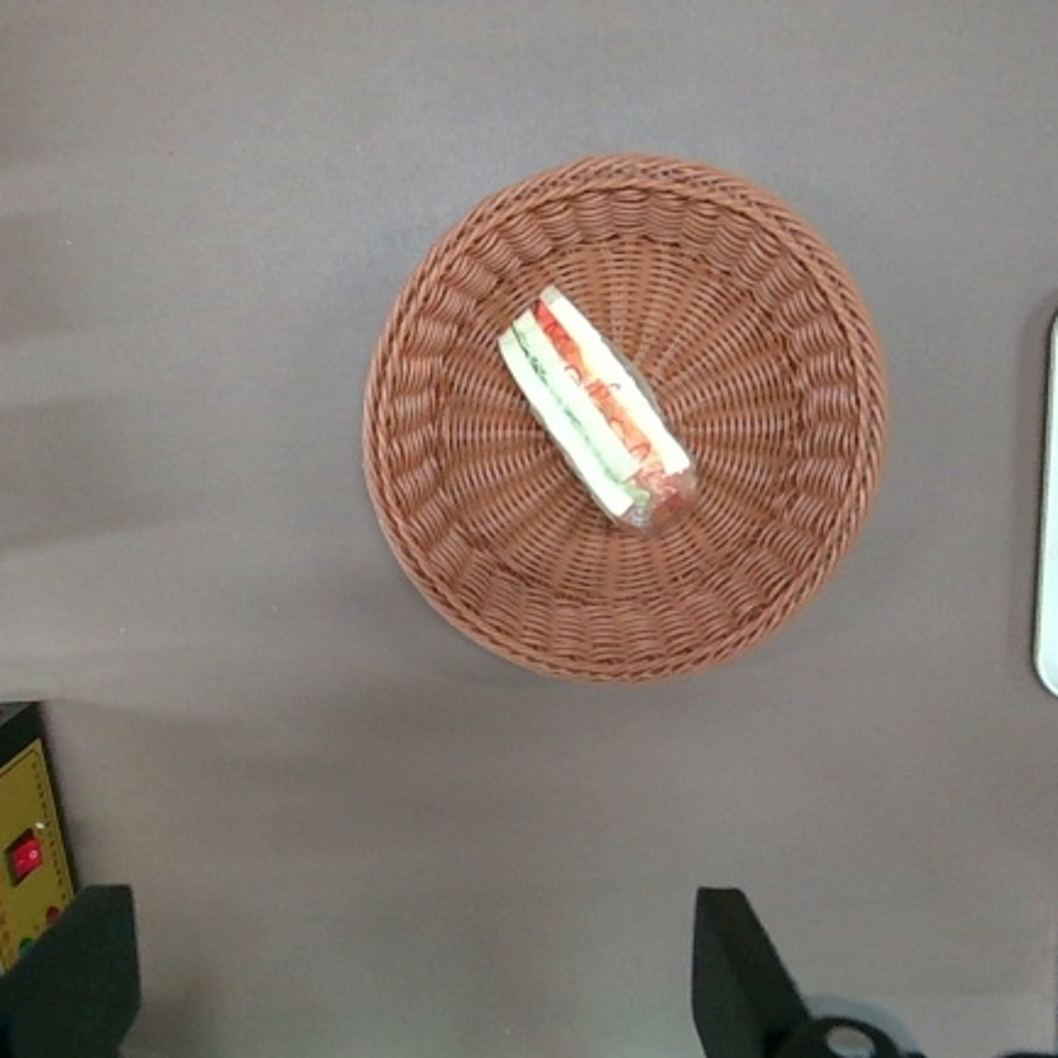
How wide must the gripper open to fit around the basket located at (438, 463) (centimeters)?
29.2 cm

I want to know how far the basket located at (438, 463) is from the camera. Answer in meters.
0.581 m

